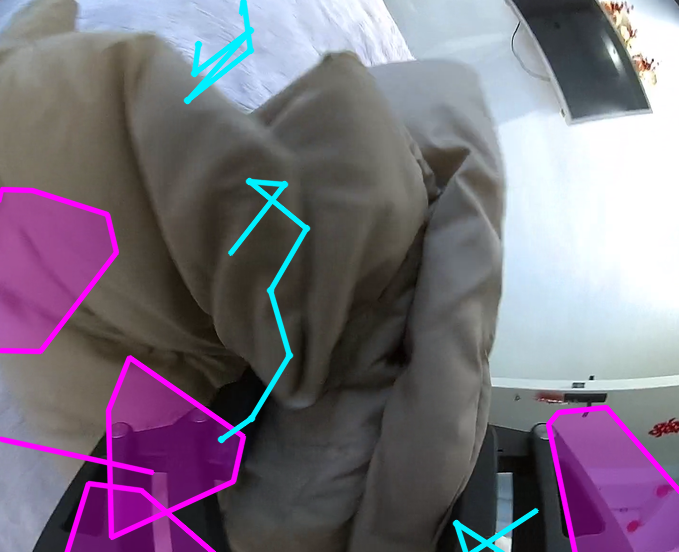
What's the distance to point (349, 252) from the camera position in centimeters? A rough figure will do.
around 7 centimetres

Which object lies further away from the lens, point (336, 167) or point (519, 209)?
point (519, 209)

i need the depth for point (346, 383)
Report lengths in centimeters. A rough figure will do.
around 8 centimetres

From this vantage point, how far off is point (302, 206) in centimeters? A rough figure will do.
around 8 centimetres

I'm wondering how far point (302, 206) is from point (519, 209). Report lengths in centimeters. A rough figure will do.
around 130 centimetres

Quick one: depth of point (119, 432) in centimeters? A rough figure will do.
around 6 centimetres

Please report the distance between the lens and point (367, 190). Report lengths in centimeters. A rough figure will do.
around 7 centimetres

